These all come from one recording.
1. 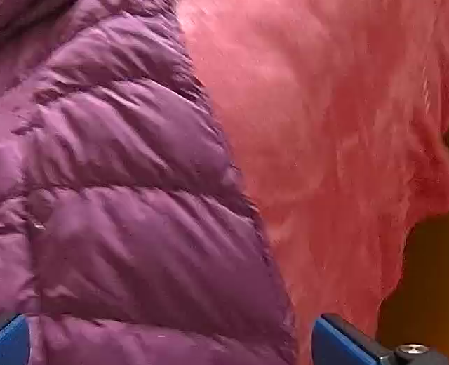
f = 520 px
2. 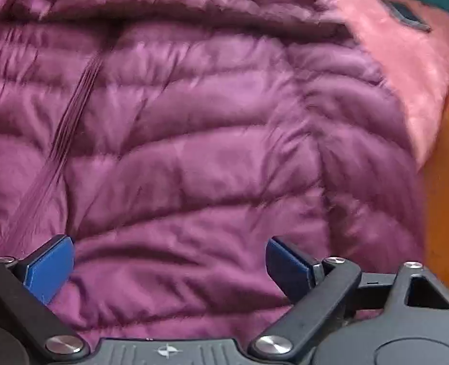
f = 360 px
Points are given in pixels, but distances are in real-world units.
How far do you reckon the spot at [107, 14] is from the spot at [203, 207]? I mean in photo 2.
25.1 centimeters.
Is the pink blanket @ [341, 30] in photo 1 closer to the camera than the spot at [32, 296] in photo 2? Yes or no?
No.
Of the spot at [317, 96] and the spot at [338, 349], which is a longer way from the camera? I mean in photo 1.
The spot at [317, 96].
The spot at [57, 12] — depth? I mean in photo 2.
31.5 centimeters.
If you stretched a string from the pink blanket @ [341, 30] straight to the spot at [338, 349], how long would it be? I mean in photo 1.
26.8 centimeters.
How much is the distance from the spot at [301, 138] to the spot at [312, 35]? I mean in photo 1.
7.0 centimeters.
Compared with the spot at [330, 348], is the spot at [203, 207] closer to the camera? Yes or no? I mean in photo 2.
No.
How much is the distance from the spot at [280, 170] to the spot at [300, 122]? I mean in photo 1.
3.3 centimeters.
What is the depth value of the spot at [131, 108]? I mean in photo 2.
23.6 centimeters.
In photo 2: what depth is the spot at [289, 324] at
7.0 centimeters.
